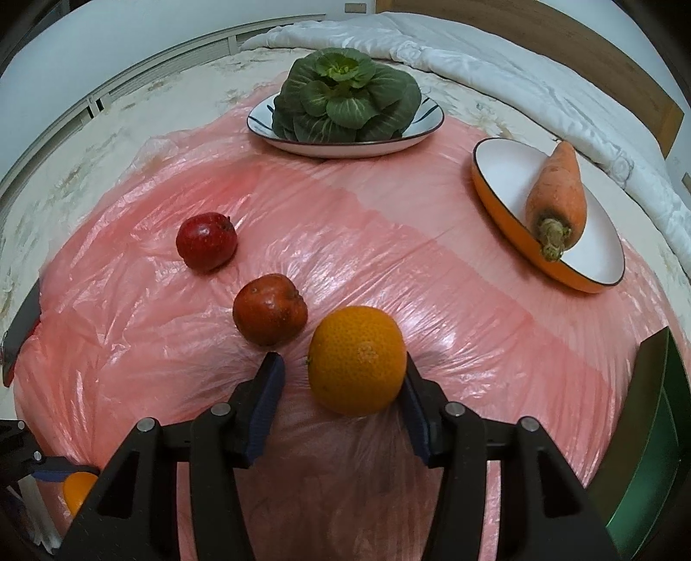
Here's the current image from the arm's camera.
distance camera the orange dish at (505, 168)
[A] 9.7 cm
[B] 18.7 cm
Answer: [B]
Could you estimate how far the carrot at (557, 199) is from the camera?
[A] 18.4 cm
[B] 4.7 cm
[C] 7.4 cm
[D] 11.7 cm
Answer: [D]
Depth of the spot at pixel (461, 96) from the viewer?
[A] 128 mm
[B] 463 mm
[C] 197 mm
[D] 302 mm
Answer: [D]
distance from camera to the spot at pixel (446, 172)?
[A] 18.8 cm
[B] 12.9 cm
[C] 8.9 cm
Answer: [A]
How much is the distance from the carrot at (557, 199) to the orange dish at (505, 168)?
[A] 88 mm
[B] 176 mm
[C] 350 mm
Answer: [A]
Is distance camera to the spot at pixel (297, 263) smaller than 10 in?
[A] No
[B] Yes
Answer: [B]
